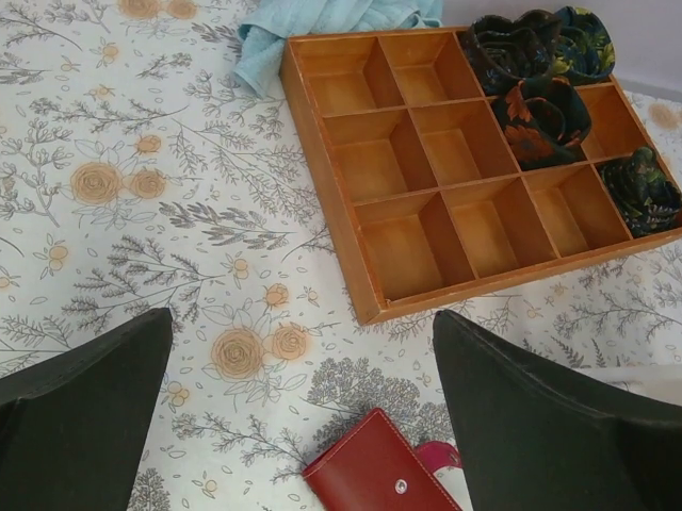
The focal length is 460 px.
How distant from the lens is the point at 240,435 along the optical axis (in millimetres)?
324

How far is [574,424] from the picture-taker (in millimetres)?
74

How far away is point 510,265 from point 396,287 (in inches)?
4.64

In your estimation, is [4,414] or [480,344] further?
[480,344]

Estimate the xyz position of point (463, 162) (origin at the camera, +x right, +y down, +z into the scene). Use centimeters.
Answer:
(12.0, -9.3, 46.4)

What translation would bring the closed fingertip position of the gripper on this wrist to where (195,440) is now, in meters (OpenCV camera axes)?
(-0.091, 0.110, 0.166)

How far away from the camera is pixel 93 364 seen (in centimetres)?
9.2

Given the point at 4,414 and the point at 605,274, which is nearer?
the point at 4,414

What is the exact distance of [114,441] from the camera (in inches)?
4.01

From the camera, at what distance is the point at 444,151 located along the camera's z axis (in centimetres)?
46.3

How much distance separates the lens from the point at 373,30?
1.460ft

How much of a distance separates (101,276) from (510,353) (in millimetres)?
321

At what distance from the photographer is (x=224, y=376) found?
0.34m

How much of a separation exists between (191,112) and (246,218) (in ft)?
0.38

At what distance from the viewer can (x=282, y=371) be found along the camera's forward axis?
349 mm

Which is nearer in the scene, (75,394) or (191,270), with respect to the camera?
(75,394)

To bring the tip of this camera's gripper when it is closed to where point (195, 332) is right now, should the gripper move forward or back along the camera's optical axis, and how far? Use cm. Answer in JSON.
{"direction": "forward", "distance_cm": 19.2}

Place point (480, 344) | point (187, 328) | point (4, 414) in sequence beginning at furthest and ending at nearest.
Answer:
point (187, 328) → point (480, 344) → point (4, 414)

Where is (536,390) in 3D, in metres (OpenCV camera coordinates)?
(0.036, 0.025, 0.086)

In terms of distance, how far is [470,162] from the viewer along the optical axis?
46.6cm

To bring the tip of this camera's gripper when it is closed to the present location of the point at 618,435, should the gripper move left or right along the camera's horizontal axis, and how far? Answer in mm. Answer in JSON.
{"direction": "right", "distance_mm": 50}

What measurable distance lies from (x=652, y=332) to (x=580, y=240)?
110mm

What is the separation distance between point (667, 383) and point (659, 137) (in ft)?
1.14

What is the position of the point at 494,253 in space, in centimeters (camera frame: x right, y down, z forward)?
(14.2, -0.2, 43.5)

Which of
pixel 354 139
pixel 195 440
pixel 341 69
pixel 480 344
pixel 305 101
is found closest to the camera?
pixel 480 344

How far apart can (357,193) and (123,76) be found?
0.783 ft

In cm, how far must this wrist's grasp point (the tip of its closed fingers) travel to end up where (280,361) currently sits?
21.5
